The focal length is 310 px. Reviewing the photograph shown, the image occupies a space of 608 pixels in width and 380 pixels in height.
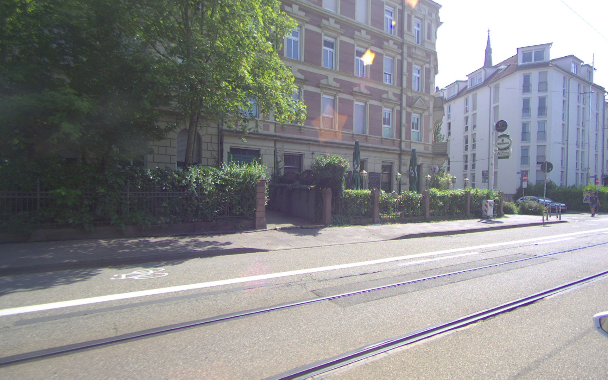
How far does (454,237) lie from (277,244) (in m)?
6.00

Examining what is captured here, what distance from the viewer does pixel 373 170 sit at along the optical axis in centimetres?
2164

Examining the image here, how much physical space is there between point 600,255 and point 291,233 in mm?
8045

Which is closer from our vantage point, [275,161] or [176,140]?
[176,140]

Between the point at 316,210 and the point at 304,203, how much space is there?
0.93m

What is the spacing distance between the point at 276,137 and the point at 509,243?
12304mm

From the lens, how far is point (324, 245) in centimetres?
867

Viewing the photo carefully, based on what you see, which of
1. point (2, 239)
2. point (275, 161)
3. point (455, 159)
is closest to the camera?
point (2, 239)

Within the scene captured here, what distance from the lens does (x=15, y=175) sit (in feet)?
25.0

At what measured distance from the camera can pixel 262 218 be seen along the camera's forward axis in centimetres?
1098

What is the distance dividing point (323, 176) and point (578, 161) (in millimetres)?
44089

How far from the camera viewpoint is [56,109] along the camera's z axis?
27.7ft

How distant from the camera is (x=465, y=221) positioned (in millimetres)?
14828

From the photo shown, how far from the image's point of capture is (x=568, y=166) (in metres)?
38.7

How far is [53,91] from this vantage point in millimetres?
7318

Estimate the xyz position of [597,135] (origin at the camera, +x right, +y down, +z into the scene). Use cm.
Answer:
(4055, -770, 4350)

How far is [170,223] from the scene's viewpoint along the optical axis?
9.54 meters

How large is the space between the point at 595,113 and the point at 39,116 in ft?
194

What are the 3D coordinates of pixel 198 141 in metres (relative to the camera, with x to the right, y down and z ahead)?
(-5.42, -2.46, 15.68)

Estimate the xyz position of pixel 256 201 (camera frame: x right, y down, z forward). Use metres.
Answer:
(-1.72, 0.30, 10.85)

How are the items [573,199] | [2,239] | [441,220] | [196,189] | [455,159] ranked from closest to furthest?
[2,239] < [196,189] < [441,220] < [573,199] < [455,159]

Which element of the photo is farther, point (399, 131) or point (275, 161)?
point (399, 131)

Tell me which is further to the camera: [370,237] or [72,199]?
[370,237]
